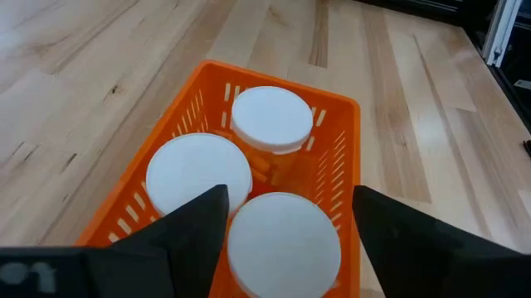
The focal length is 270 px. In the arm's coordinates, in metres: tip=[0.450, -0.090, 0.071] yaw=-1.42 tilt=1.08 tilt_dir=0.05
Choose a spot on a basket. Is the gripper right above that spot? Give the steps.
Basket: at (342, 162)
Where the gripper would land: (292, 199)
Offset right in the picture ~ 0.041 m
Offset up in the picture ~ 0.046 m
Picture right, in the arm's axes = (cos(yaw), sin(yaw)) = (cos(-1.42), sin(-1.42)) = (0.150, -0.989)
Picture up, in the arm's axes = (-sin(yaw), cos(yaw)) = (0.989, 0.150)
Move = offset right * picture right + offset up * picture up = 0.041 * (0.150, -0.989) + 0.046 * (0.989, 0.150) = (0.052, -0.034) m
Goal = tip + move = (0.450, -0.090) + (0.052, -0.034) = (0.502, -0.124) m
Length of the move = sqrt(0.052**2 + (-0.034)**2) = 0.062 m
Lined up (within 0.02 m)? 0.062 >= 0.02, so no
